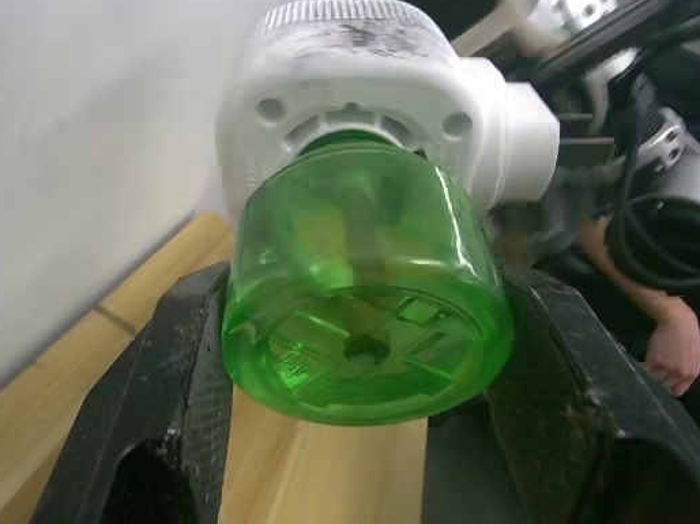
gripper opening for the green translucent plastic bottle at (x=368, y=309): 4.1cm
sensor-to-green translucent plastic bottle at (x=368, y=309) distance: 7.4cm
